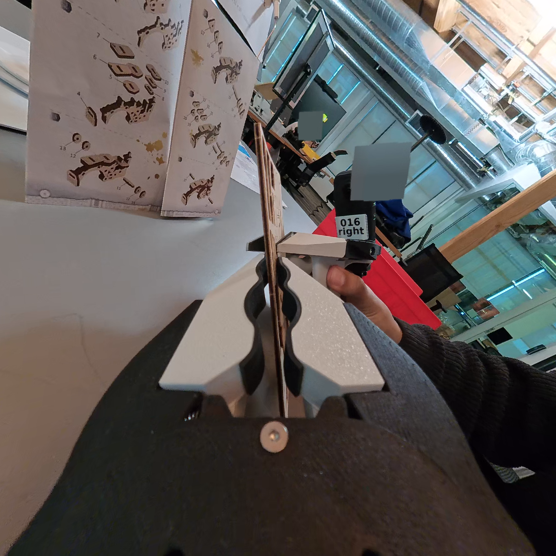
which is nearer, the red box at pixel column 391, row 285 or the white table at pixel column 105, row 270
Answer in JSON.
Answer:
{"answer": "white table"}
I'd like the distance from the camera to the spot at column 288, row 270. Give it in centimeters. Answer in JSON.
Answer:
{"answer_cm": 12}
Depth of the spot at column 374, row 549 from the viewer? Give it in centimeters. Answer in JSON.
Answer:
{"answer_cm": 4}
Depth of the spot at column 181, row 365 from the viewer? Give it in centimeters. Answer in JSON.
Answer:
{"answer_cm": 7}
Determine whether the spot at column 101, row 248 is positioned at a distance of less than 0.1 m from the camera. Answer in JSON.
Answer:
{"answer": false}
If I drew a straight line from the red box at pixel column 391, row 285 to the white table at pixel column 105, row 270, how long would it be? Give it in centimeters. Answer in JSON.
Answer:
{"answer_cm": 41}
